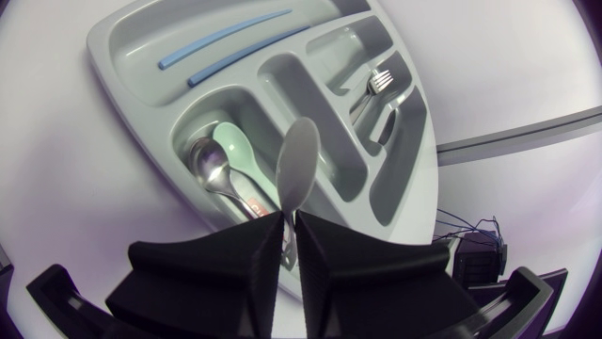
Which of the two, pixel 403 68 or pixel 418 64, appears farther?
pixel 418 64

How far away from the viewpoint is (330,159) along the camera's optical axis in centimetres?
19.2

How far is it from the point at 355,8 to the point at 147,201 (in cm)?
36.3

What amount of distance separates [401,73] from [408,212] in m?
0.237

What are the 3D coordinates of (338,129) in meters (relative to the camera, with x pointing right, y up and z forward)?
(0.037, 0.024, 0.170)

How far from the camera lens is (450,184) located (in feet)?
2.570

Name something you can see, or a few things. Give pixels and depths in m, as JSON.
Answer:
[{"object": "organizer", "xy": [123, 47], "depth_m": 0.099}]

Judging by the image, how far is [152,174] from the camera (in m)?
0.116

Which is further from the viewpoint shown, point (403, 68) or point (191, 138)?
point (403, 68)

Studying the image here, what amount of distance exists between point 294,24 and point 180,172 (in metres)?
0.217

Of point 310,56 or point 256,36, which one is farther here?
point 310,56

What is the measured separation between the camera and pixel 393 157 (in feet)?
0.885

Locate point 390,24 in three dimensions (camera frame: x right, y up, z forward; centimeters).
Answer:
(29.4, 40.0, 49.9)

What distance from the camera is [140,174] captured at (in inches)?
4.36

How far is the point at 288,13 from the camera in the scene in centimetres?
21.7

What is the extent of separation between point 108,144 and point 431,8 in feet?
2.584

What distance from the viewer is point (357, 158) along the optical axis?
0.579 feet

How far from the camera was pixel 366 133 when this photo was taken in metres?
0.237
